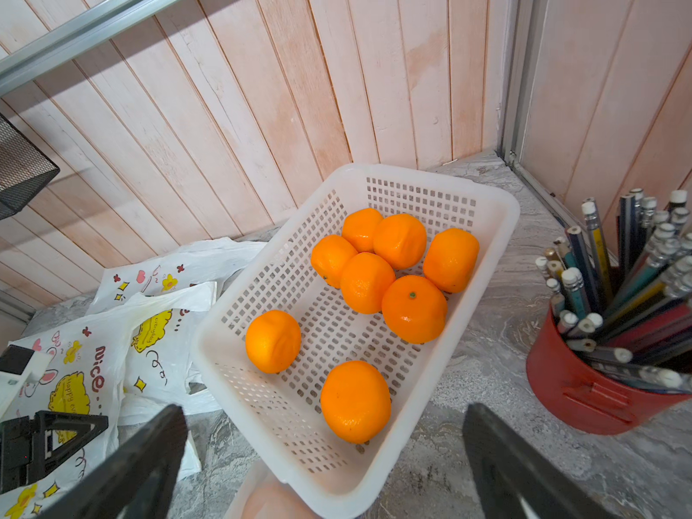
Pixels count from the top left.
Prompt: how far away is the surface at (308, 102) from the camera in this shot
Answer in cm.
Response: approximately 47.9 centimeters

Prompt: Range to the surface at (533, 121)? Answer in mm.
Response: approximately 487 millimeters

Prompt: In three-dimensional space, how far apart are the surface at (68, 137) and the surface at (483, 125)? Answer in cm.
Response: approximately 72.1 centimeters

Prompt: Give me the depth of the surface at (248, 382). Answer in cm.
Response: approximately 33.1 centimeters

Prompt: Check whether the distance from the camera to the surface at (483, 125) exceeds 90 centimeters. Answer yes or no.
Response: no

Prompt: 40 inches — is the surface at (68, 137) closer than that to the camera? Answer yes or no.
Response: yes

